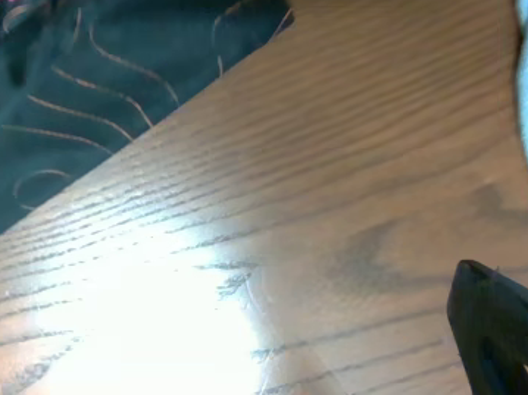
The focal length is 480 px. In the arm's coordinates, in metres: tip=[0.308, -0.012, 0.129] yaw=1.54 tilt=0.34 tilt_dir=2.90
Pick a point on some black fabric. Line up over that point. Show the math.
Black fabric: pixel (3, 6)
Spot straight below the gripper: (191, 170)
Error right in the image ≈ -0.086 m
Error up in the image ≈ 0.078 m
Image right, in the arm's axes = (cos(yaw), sin(yaw)) = (cos(1.54), sin(1.54)) = (0.031, 1.000)
Image up, in the arm's axes = (-sin(yaw), cos(yaw)) = (-1.000, 0.031)
Move = error right × image right + error up × image up = -0.086 × (0.031, 1.000) + 0.078 × (-1.000, 0.031) = (-0.081, -0.084) m
Goal = tip + move = (0.308, -0.012) + (-0.081, -0.084) = (0.227, -0.096) m
Distance to move = √((-0.081)² + (-0.084)²) = 0.117 m
Lined up before moving (within 0.02 m)? 0.117 ≥ 0.02, so no
